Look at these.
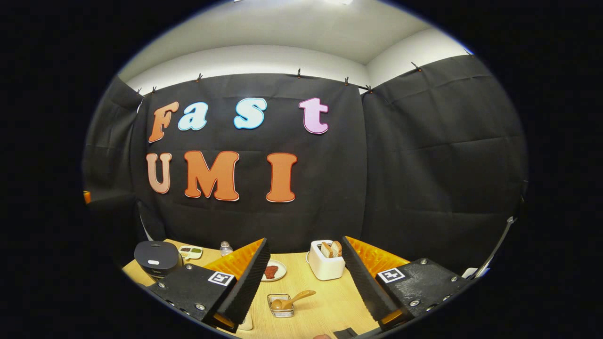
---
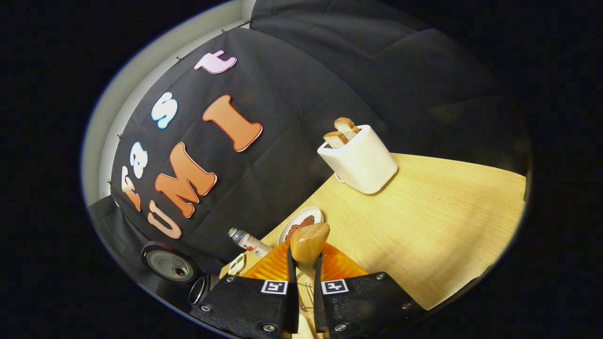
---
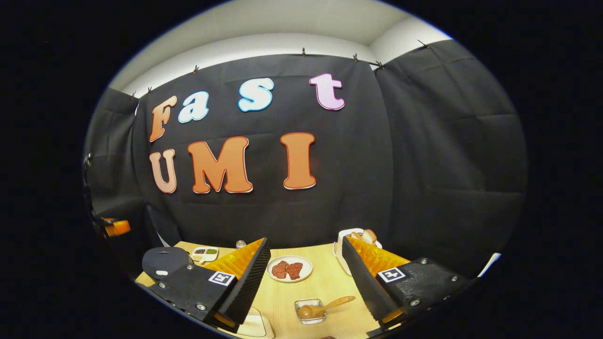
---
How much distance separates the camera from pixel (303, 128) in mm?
Its depth is about 708 millimeters.

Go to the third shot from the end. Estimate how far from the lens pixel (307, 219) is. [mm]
That's 849 millimeters.

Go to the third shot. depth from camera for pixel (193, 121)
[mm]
It's about 619 millimeters away.

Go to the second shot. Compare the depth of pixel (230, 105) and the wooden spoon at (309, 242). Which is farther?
Pixel (230, 105) is further.

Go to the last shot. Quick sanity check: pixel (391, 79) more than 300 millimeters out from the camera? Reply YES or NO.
YES

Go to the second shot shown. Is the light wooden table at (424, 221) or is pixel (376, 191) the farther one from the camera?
Pixel (376, 191) is further away.

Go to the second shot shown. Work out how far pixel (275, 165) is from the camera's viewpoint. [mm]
I'd say 636 millimeters.

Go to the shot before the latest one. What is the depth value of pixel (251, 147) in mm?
The camera is 605 millimeters from pixel (251, 147).

